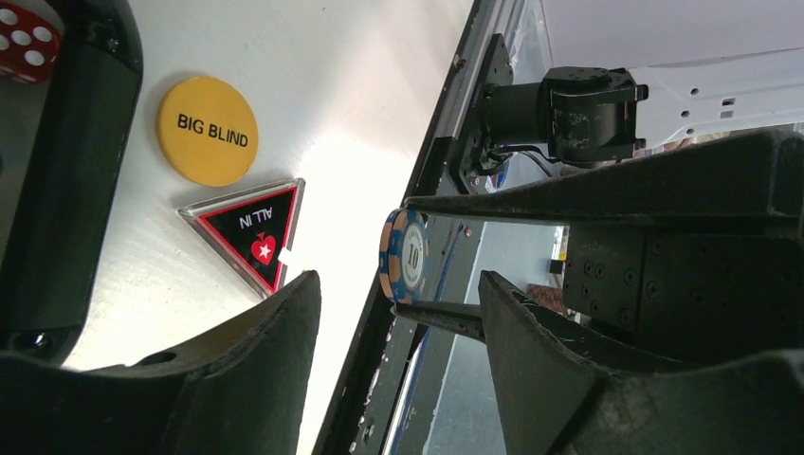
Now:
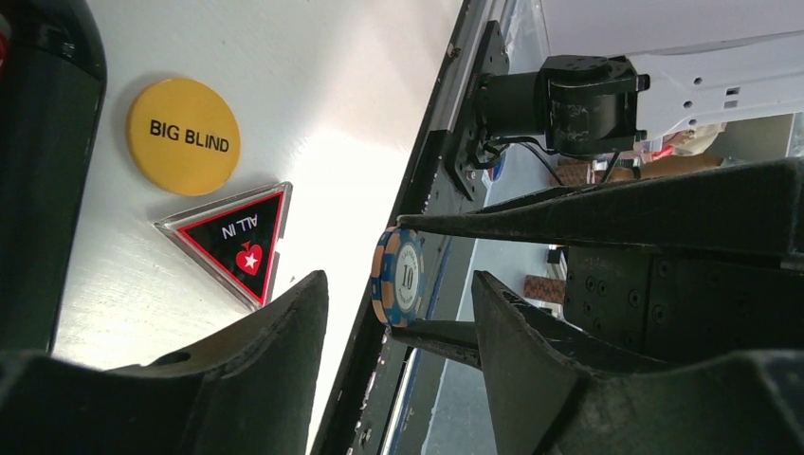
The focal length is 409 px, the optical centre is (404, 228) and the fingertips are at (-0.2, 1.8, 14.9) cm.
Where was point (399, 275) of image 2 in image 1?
[406, 253]
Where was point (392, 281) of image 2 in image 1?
[399, 256]
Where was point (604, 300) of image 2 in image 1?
[601, 282]
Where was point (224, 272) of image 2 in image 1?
[240, 260]
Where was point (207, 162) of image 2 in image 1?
[227, 155]
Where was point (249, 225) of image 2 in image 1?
[265, 216]
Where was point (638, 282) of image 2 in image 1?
[633, 261]
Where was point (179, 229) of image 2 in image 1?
[201, 217]
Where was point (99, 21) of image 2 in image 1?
[138, 21]
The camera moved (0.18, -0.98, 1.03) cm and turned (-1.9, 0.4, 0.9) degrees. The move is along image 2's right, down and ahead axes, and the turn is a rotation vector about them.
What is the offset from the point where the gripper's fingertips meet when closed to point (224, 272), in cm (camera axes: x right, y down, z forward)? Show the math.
In image 1: (240, 260)
Lens distortion: small
Without the rotation = (240, 260) rotated by (1.9, -0.4, -0.9) degrees = (237, 249)
Shift in y = 249 - 272 = -23 px
Pixels from centre = 249 - 228 = 21 px
Depth = (focal length × move down - pixels from centre × move ahead) / shift = (409 × (-0.98) - 21 × 1.03) / (-23) = (-400.82 - 21.63) / (-23) = -422.45 / (-23) = 18.4 cm
Right of the camera = (x - centre x) × depth / focal length = (224 - 404) × 18.4 / 409 = -8.1 cm
Down from the camera = (y - centre y) × depth / focal length = (272 - 228) × 18.4 / 409 = 2.0 cm
From the fingertips = (right, down, depth) - fingertips = (-8.1, 2.0, 18.4) - (-0.2, 1.8, 14.9) = (-7.9, 0.2, 3.5) cm
Between the fingers? no
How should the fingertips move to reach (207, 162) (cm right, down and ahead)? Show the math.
In image 1: (227, 155)
Lens distortion: small
Without the rotation = (227, 155) rotated by (1.9, -0.4, -0.9) degrees = (221, 144)
Shift in y = 144 - 162 = -18 px
Pixels from centre = 144 - 228 = -84 px
Depth = (focal length × move down - pixels from centre × move ahead) / shift = (409 × (-0.98) - (-84) × 1.03) / (-18) = (-400.82 - (-86.52)) / (-18) = -314.3 / (-18) = 17.5 cm
Right of the camera = (x - centre x) × depth / focal length = (207 - 404) × 17.5 / 409 = -8.4 cm
Down from the camera = (y - centre y) × depth / focal length = (162 - 228) × 17.5 / 409 = -2.8 cm
From the fingertips = (right, down, depth) - fingertips = (-8.4, -2.8, 17.5) - (-0.2, 1.8, 14.9) = (-8.2, -4.6, 2.6) cm
Between the fingers? no
